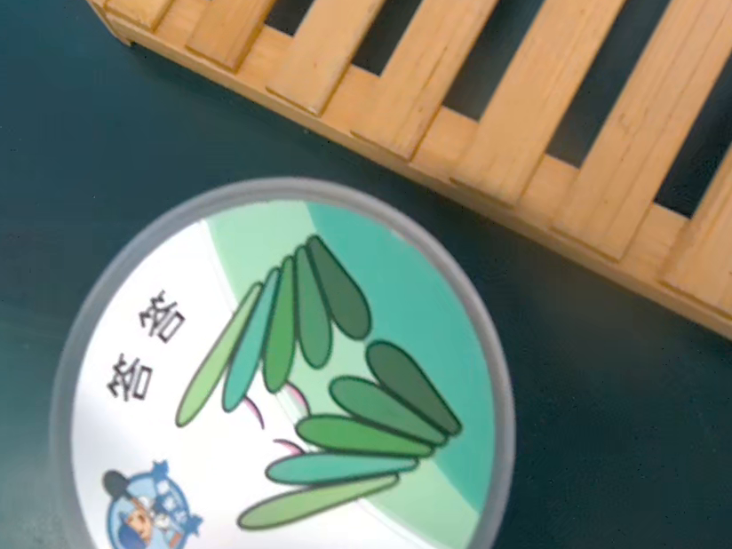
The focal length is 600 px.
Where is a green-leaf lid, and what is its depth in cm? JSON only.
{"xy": [284, 431], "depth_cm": 10.6}
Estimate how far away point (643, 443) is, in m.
0.172
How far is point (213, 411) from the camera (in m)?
0.109
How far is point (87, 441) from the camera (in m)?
0.112
